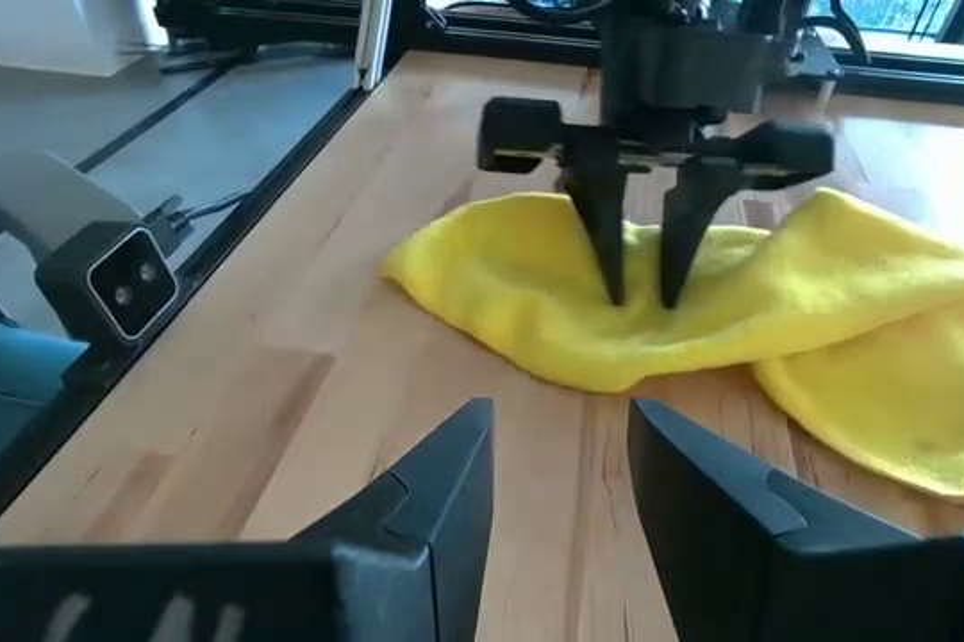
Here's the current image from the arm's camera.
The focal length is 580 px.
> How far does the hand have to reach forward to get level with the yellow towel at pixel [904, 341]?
around 16.3 cm
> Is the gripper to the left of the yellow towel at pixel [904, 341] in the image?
yes
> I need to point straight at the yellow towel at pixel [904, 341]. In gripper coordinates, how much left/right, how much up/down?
right: 18.2 cm, down: 5.1 cm
